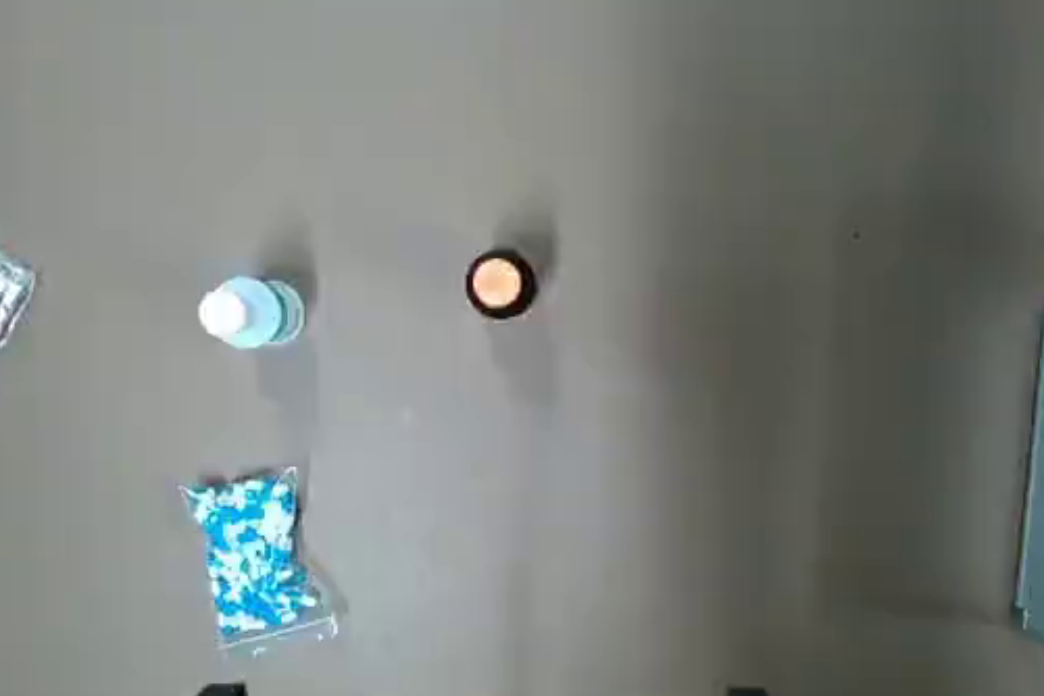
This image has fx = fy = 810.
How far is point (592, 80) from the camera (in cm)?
56.0
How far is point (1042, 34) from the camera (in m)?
0.551
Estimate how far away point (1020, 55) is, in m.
0.554
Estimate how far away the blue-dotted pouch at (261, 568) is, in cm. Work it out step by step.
Actual size: about 12.3 cm
Opposite edges: (239, 480), (278, 634)
Size in the image = sqrt((278 - 239)^2 + (634 - 480)^2) = 159 px
Distance from the camera = focal length * actual size / size in the image = 810 * 12.3 / 159 = 62.7 cm
